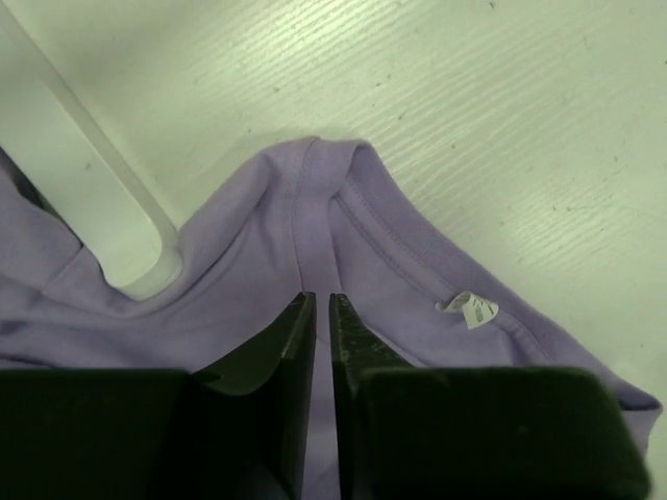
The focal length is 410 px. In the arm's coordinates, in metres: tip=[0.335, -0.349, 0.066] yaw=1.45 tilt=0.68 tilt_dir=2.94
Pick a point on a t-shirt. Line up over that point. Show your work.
T-shirt: at (314, 218)
Going straight down, the gripper lands at: (318, 272)
Error right in the image: about -0.002 m
Error up in the image: about 0.026 m
Image right, in the arm's axes = (cos(yaw), sin(yaw)) = (cos(1.45), sin(1.45)) = (0.121, 0.993)
Image up, in the arm's axes = (-sin(yaw), cos(yaw)) = (-0.993, 0.121)
Move = error right * image right + error up * image up = -0.002 * (0.121, 0.993) + 0.026 * (-0.993, 0.121) = (-0.026, 0.001) m
Goal = tip + move = (0.335, -0.349) + (-0.026, 0.001) = (0.309, -0.348) m
Length of the move = sqrt((-0.026)^2 + 0.001^2) = 0.026 m
Lined up already (within 0.02 m)? 0.026 >= 0.02, so no
